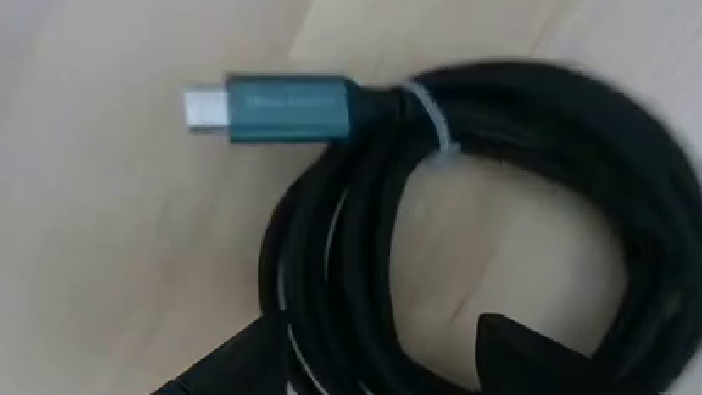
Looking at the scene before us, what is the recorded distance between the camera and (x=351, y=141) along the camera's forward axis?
11.4 cm

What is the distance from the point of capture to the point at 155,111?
11.5cm

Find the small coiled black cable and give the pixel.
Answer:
(499,270)

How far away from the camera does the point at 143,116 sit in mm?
114

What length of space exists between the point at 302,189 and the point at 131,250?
39 mm

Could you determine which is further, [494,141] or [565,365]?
[494,141]

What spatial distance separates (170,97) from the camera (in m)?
0.115

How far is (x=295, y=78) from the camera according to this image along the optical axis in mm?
110

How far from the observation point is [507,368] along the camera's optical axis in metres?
0.087

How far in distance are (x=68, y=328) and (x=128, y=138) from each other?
0.142ft

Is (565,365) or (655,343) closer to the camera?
(565,365)

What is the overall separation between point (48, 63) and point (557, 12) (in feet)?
0.361

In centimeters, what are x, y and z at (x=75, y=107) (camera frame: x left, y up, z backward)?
(5.7, 1.9, -11.2)

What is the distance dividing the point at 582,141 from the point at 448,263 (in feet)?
0.127

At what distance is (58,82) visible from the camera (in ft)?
0.366

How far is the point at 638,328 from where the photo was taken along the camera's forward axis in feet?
0.404

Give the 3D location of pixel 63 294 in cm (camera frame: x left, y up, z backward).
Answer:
(6.2, -2.1, -11.3)

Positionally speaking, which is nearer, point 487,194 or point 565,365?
point 565,365
